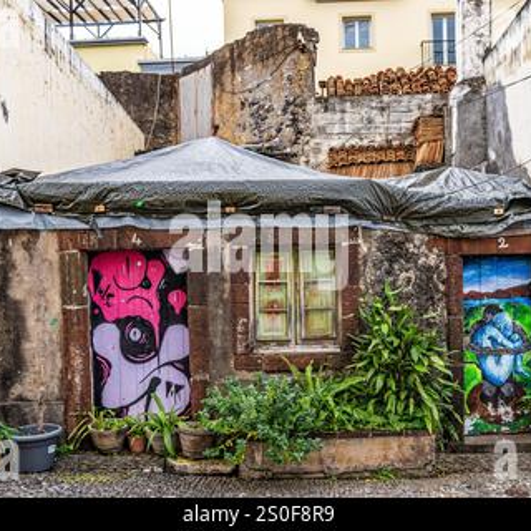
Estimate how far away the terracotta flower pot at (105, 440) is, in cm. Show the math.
Edge pixels: (90, 438), (125, 438)
Actual size ≈ 37.6 cm
Size in the image = 125 − 90 = 35 px
Focal length ≈ 690 px
Depth = focal length × actual size / size in the image = 690 × 37.6 / 35 = 741.3 cm
